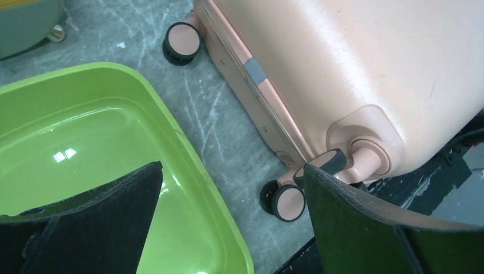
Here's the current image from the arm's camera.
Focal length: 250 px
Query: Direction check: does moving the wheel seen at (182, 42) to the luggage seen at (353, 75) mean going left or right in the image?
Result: right
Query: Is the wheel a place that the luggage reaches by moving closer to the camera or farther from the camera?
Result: farther
